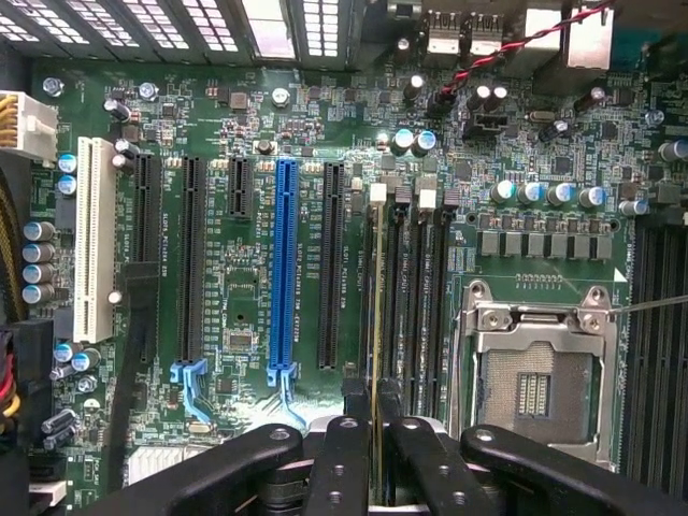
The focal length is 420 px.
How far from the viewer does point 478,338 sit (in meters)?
0.19

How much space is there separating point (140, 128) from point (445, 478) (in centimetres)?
18.4

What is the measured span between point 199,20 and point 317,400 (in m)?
0.16

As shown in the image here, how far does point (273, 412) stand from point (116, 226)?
11.0cm

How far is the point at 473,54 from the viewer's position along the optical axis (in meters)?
0.17

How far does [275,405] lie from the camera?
0.19 m

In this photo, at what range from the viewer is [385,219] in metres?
0.19

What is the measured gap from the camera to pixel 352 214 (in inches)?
7.49

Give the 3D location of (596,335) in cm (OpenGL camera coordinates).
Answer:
(11.5, -3.3, -19.0)

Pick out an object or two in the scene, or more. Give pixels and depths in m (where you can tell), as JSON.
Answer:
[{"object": "ram", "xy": [376, 312]}, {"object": "empty processor socket", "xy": [534, 388], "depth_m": 0.194}]

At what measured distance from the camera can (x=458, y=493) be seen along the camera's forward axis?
77 millimetres

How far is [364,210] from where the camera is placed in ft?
0.62

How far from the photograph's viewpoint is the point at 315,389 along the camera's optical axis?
0.633 feet

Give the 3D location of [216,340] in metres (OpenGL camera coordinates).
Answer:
(-0.057, -0.035, -0.191)

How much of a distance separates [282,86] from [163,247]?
0.294ft
